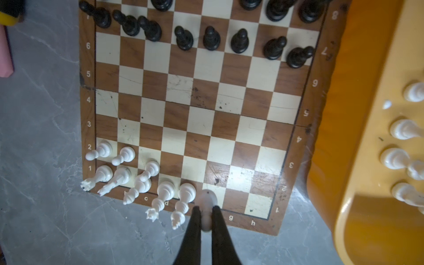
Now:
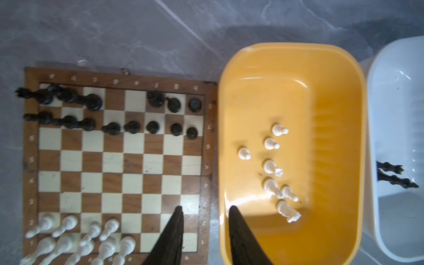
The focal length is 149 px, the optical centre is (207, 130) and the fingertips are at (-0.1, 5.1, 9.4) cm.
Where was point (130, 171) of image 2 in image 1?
[199, 104]
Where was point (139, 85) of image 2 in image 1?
out of view
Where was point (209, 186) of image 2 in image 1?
[304, 141]
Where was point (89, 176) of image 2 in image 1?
[150, 103]
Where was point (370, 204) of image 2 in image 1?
out of view
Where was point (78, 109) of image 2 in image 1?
[141, 9]
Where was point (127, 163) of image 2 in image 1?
[197, 94]
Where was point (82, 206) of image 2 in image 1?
[141, 139]
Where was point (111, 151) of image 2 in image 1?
[178, 74]
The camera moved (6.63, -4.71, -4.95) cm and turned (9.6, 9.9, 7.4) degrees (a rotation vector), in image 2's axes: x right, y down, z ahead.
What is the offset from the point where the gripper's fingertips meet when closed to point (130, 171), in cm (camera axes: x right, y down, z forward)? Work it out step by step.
Match in image 1: (199, 104)
Lens distortion: small
With the camera's turn undone = (199, 104) rotated by (-9.6, -9.9, -7.4) degrees = (171, 132)
Disparity in x = 171 - 130 = 41 px
Pixels from centre = 171 - 207 = -36 px
Depth = (focal length * move right - pixels from centre * move ahead) / disparity = (149 * 6.63 - (-36) * (-4.95)) / 41 = (987.87 - 178.2) / 41 = 809.67 / 41 = 19.7 cm
Right of the camera ≈ -10.1 cm
Down from the camera ≈ 5.1 cm
From the fingertips = (right, down, depth) - fingertips = (-10.1, 5.1, 19.7) - (-0.1, 5.1, 9.4) = (-10.0, 0.0, 10.3) cm
Would the fingertips close on that exact spot? no
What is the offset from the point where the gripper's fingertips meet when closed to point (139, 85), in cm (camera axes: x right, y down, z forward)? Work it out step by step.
Match in image 1: out of view, so can't triangulate
Depth by eye ≈ 19.2 cm
Right of the camera ≈ -8.7 cm
Down from the camera ≈ -5.3 cm
From the fingertips = (right, down, depth) - fingertips = (-8.7, -5.3, 19.2) - (-0.1, 5.1, 9.4) = (-8.6, -10.4, 9.8) cm
Would the fingertips close on that exact spot? no
